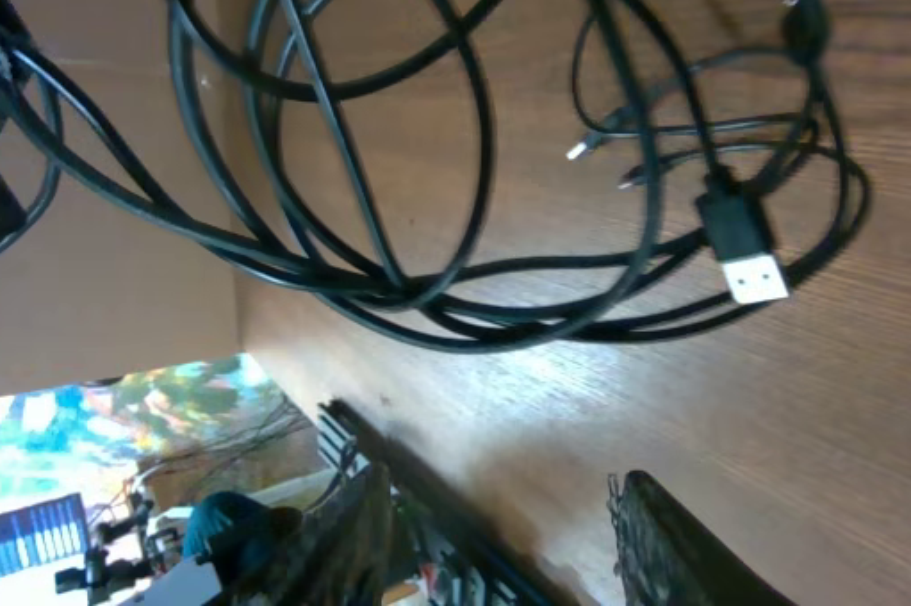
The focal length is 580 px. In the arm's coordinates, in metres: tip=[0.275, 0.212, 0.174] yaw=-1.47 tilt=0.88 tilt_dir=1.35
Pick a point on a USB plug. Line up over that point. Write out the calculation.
USB plug: pixel (738, 232)
Spot straight below the gripper: (887, 320)
Gap right in the picture ≈ -0.006 m
Gap up in the picture ≈ 0.038 m
Picture right, in the arm's axes = (cos(yaw), sin(yaw)) = (cos(-1.47), sin(-1.47)) = (0.101, -0.995)
Picture up, in the arm's axes = (-sin(yaw), cos(yaw)) = (0.995, 0.101)
Move = gap right · picture right + gap up · picture up = -0.006 · (0.101, -0.995) + 0.038 · (0.995, 0.101) = (0.037, 0.010) m
New position = tip + move = (0.275, 0.212) + (0.037, 0.010) = (0.312, 0.222) m
Length of the move = √(0.037² + 0.010²) = 0.038 m
Lined up before the move (within 0.02 m)? 0.038 ≥ 0.02, so no
